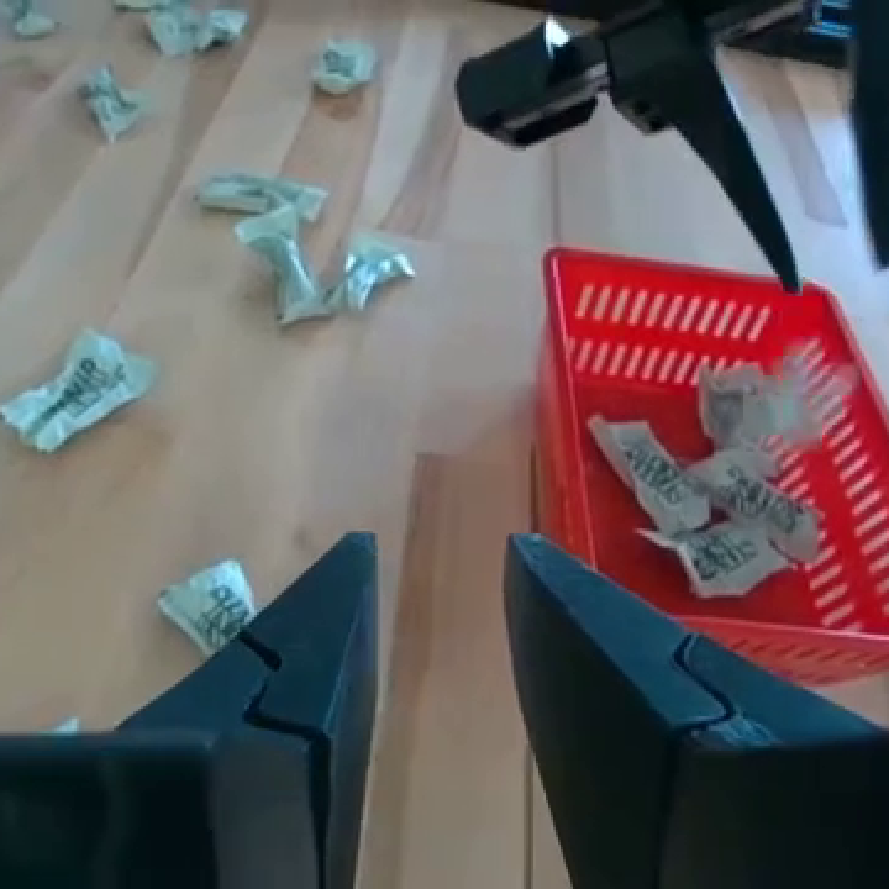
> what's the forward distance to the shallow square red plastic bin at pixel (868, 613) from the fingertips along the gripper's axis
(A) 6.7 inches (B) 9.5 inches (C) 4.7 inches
(C)
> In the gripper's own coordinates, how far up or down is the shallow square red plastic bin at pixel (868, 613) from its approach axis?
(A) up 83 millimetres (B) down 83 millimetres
(B)
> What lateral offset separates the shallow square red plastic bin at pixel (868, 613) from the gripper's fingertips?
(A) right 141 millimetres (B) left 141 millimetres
(A)
